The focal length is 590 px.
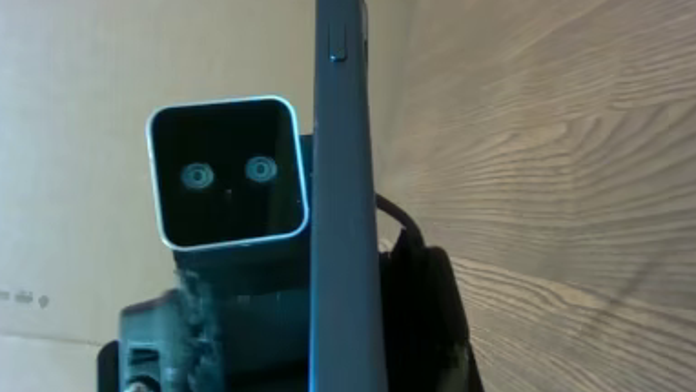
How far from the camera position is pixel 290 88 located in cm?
93.8

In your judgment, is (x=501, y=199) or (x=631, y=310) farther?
(x=501, y=199)

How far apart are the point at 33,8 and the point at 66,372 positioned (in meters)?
0.54

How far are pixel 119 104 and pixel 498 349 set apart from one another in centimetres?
68.4

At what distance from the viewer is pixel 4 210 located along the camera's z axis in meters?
0.87

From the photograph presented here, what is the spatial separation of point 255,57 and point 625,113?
66.0 centimetres

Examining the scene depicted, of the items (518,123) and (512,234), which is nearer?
(512,234)

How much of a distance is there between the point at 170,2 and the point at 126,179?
278 mm

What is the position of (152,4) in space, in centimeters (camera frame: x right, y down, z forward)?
(-29.6, -28.9, 92.1)

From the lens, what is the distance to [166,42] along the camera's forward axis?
920mm

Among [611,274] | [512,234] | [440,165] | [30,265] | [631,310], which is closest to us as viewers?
[631,310]

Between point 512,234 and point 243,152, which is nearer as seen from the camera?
point 243,152

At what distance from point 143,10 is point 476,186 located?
0.61m

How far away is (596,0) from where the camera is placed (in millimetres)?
445

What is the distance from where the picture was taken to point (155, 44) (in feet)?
3.01

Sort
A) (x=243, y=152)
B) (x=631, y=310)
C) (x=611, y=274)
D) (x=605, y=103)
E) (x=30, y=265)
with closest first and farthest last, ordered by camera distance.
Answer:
(x=243, y=152)
(x=631, y=310)
(x=611, y=274)
(x=605, y=103)
(x=30, y=265)

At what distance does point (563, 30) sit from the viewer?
1.581 ft

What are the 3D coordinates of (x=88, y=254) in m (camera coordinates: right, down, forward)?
(-0.383, 0.087, 0.882)

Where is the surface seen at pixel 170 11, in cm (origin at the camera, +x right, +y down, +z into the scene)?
(-27.0, -27.9, 92.4)

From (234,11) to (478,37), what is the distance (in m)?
0.44

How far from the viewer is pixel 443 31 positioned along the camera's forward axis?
0.76 meters

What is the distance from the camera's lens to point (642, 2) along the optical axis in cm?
39.3

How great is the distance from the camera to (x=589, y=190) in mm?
406
